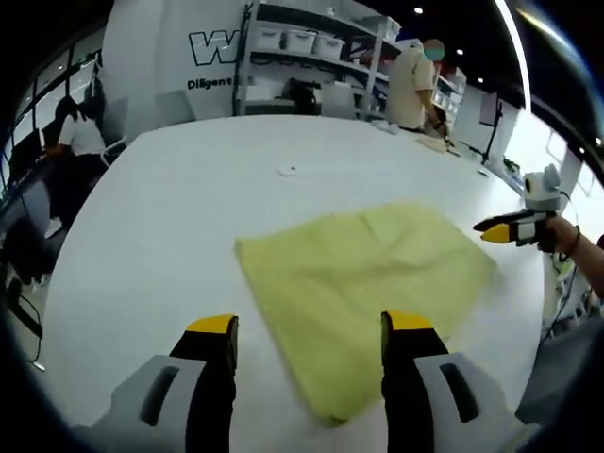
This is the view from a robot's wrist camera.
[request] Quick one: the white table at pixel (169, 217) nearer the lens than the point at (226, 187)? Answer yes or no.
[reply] yes
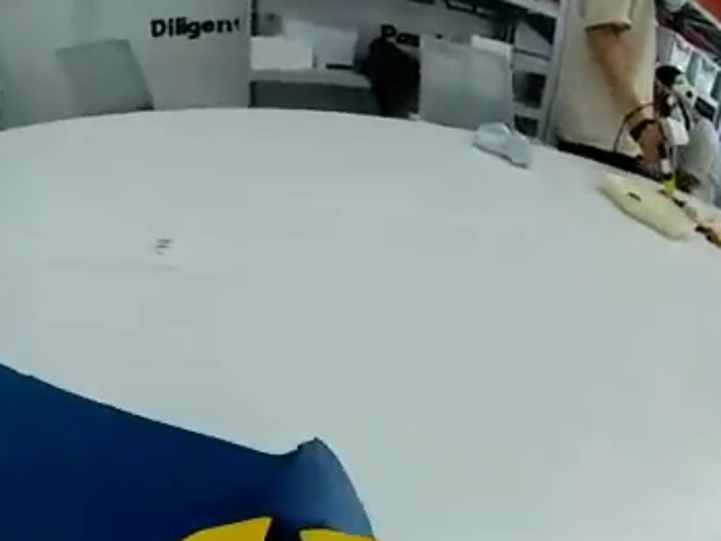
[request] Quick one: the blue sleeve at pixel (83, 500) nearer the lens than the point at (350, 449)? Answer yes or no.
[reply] yes
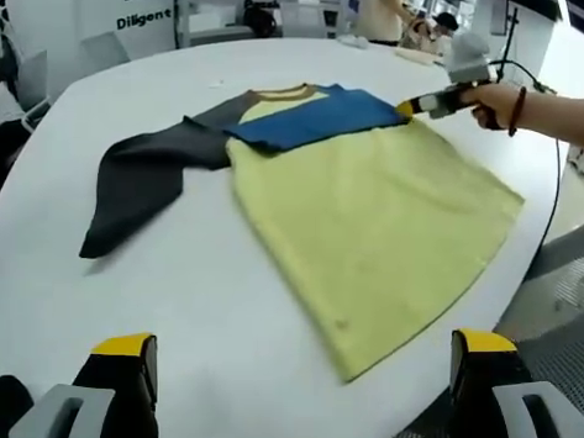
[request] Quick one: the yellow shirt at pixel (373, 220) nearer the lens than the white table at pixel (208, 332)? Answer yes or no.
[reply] no
